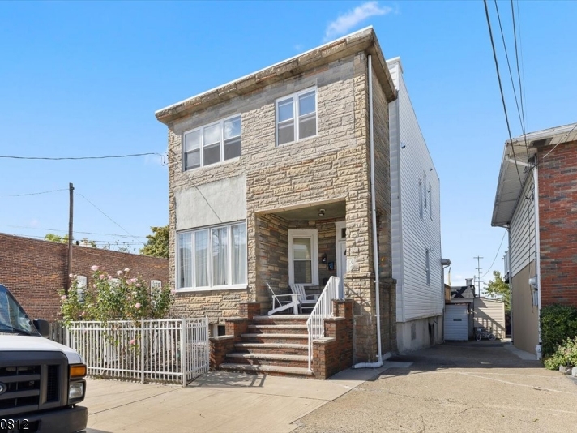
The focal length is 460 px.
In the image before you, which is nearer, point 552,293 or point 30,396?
point 30,396

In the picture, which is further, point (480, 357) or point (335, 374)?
point (480, 357)

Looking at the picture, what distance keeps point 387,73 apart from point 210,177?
575 cm

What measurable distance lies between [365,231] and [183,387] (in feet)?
16.6

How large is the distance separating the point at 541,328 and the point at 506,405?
4.41 m

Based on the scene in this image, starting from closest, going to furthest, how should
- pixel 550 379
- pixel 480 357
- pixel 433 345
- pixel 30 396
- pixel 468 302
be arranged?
pixel 30 396 → pixel 550 379 → pixel 480 357 → pixel 433 345 → pixel 468 302

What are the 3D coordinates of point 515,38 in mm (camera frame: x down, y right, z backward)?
(-3312, 4231, -8482)

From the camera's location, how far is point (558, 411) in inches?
247

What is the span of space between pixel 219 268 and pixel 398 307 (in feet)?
17.0

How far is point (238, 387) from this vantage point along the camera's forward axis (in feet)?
27.7

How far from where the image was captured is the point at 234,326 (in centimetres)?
1076

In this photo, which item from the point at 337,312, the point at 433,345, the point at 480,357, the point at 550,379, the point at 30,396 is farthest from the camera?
the point at 433,345

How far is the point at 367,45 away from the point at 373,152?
8.32 feet

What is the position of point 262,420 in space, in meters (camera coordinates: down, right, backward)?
(2.79, -0.35, -6.32)

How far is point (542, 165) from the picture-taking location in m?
10.7

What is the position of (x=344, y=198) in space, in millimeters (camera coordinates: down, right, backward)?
(-435, 1341, -10927)

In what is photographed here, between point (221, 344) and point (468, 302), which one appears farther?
point (468, 302)

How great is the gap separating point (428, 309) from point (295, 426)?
498 inches

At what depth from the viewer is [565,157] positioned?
10.5 m

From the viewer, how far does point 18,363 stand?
4158mm

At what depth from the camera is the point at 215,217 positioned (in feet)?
43.2

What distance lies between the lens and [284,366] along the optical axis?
31.4ft

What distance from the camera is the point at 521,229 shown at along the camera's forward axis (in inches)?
583
